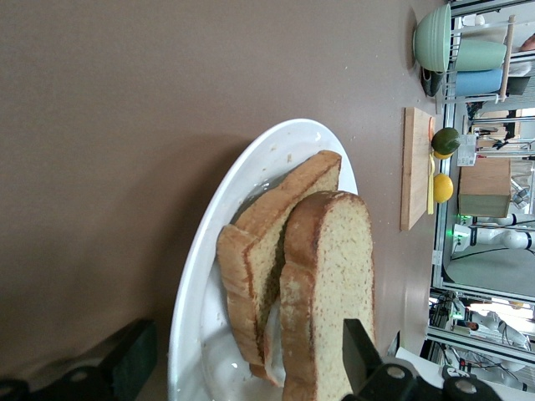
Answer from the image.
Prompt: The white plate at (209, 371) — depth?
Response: 6.4 inches

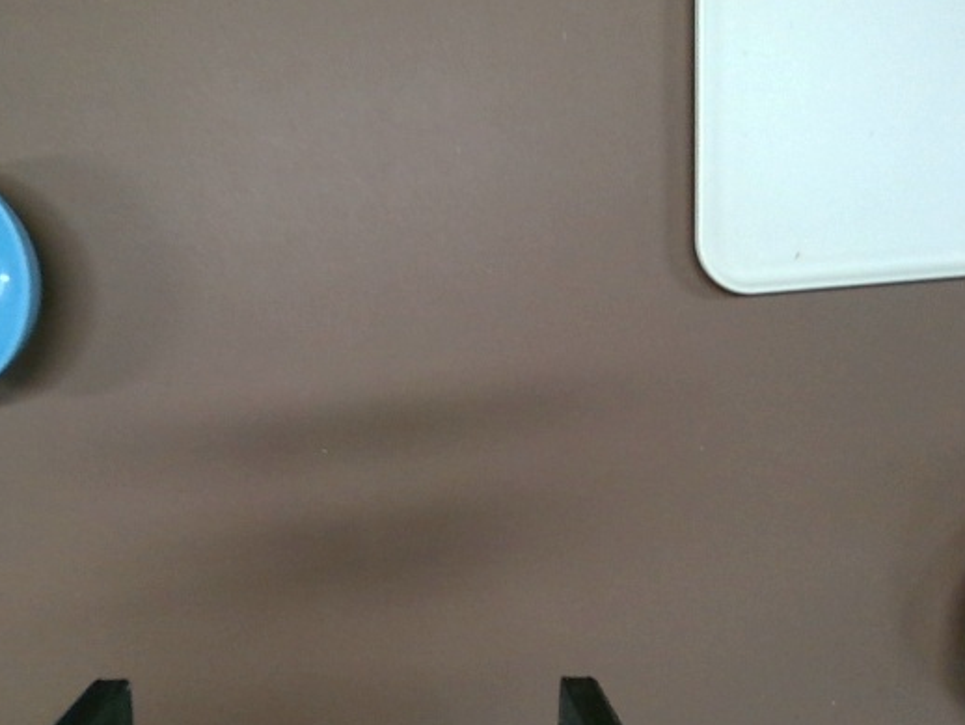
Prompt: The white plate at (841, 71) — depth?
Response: 16.0 inches

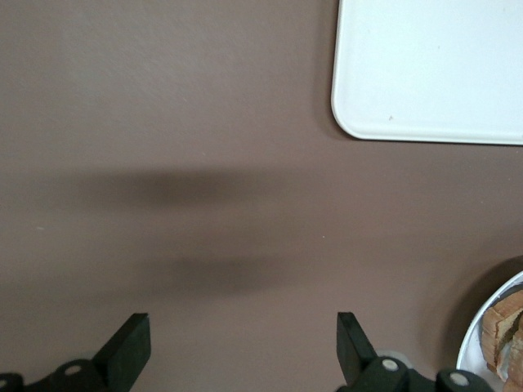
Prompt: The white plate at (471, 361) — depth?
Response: 15.0 inches

